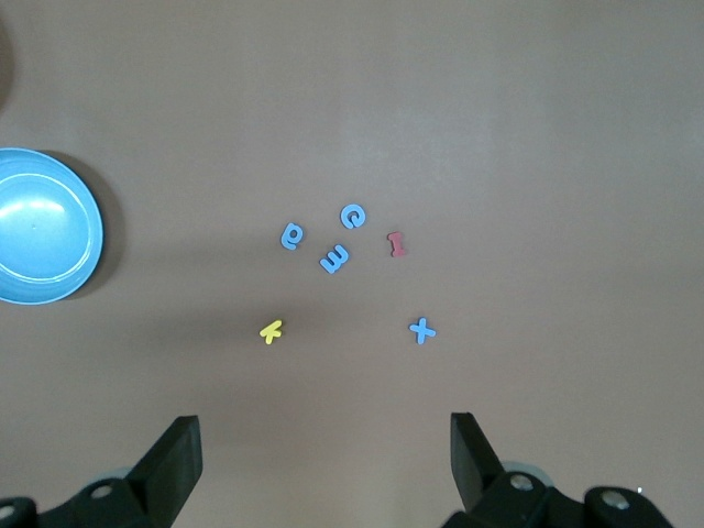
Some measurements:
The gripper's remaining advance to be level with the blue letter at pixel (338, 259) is 41.3 centimeters.
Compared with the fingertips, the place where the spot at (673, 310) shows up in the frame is higher.
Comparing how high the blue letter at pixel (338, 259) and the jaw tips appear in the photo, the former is higher.
